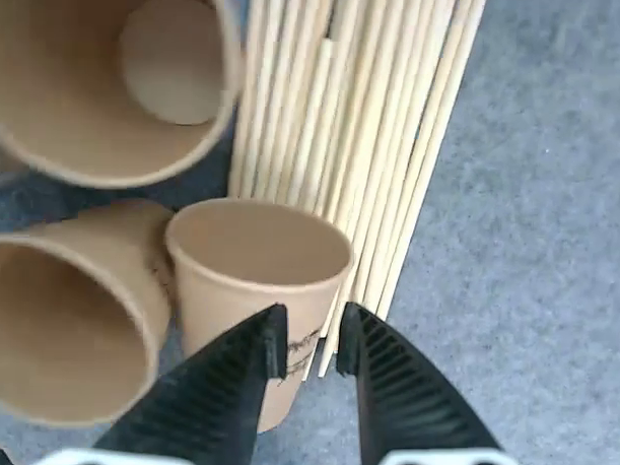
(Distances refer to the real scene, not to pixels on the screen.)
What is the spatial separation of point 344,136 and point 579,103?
10.9 centimetres

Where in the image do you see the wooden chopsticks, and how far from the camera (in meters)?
(387, 126), 0.205 meters

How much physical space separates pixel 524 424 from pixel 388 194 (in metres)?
0.17

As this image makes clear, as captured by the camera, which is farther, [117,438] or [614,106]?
[614,106]

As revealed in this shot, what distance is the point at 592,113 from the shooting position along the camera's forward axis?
209mm

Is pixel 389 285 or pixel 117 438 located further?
pixel 389 285

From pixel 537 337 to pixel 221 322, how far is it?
18.0 cm

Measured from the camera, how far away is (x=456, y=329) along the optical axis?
0.814 ft

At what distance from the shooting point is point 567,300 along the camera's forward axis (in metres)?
0.24

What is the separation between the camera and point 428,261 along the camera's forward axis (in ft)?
0.77

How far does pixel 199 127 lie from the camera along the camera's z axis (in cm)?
20.0

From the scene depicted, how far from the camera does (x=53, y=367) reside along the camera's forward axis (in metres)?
0.19

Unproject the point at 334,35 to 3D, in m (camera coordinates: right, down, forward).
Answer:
(0.010, -0.084, 0.195)

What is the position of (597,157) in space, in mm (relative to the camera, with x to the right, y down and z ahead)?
(136, -35, 216)

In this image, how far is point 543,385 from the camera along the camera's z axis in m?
0.26

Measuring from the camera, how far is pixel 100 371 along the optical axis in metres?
0.19

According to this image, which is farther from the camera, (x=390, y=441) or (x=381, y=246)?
(x=381, y=246)

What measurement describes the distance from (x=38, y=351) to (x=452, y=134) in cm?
20.2
